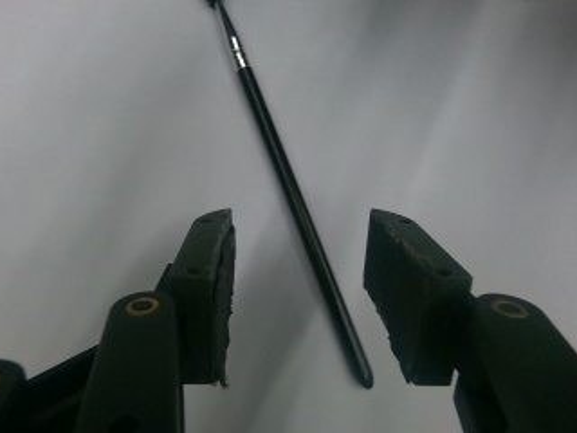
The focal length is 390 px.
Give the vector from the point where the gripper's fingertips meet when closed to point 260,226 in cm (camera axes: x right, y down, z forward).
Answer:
(-1.3, -0.4, 2.4)

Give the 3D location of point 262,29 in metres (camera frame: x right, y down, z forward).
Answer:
(-0.011, -0.074, 0.155)

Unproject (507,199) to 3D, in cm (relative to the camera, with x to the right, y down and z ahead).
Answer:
(8.3, -0.7, 15.3)

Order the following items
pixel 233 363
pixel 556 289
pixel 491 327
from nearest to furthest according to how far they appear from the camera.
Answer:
pixel 491 327 < pixel 233 363 < pixel 556 289

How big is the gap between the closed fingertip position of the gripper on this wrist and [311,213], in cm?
2.9

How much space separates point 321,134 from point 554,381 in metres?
0.111

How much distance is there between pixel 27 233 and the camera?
0.126m

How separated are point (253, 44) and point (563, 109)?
0.422 ft

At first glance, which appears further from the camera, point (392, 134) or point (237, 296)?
point (392, 134)

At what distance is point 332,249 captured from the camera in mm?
140

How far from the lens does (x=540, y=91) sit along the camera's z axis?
6.51 inches

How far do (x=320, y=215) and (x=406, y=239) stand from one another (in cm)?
6.0

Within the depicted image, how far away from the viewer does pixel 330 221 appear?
0.466 feet

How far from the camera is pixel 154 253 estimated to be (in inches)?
5.16

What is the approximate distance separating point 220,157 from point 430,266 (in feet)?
0.294

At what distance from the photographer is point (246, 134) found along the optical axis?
0.145m

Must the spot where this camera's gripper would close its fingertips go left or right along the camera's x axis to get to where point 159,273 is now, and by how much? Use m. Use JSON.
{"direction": "left", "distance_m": 0.047}

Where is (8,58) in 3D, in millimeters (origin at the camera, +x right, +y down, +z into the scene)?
(-104, -58, 138)

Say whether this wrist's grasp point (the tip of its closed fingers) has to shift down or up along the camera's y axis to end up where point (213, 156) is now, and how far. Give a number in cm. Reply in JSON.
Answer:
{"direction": "up", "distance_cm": 2.9}

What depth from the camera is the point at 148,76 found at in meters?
0.144

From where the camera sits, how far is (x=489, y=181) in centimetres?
15.4

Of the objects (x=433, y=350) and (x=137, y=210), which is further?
(x=137, y=210)

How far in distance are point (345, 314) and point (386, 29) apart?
0.116 m

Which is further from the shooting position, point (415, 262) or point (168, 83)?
point (168, 83)

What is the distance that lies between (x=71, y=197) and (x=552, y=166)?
18.1 centimetres

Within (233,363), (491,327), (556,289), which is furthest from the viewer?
(556,289)

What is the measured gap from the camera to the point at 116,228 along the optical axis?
13.1cm
